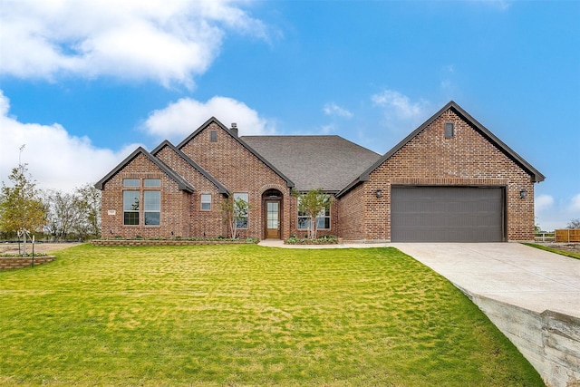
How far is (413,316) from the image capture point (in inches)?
343

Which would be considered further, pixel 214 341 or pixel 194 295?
pixel 194 295

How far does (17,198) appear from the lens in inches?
648

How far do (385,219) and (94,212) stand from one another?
21556 mm

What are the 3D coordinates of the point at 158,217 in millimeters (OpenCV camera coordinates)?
(-6695, 1242, 19906)

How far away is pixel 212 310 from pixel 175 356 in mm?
1777

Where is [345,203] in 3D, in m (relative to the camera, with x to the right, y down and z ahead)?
(3.05, 0.55, 21.44)

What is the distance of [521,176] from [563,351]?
12982 mm

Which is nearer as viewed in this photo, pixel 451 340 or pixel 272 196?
pixel 451 340

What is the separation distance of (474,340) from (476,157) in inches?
461

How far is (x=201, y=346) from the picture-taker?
7.62m

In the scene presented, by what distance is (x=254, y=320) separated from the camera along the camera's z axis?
8.52 m

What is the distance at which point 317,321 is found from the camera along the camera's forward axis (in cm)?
850

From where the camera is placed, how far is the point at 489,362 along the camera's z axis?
23.7 ft

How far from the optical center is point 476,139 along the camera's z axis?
1767 cm

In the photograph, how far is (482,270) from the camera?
11531mm

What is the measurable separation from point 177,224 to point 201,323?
12.0 metres

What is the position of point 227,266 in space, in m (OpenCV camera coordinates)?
(-2.04, 2.41, 12.89)

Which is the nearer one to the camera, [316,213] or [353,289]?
[353,289]

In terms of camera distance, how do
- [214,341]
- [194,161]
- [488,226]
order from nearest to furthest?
1. [214,341]
2. [488,226]
3. [194,161]

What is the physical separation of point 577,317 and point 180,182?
55.6ft

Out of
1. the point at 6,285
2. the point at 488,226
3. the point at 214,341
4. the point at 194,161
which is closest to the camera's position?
the point at 214,341

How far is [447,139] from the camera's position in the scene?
17562 millimetres
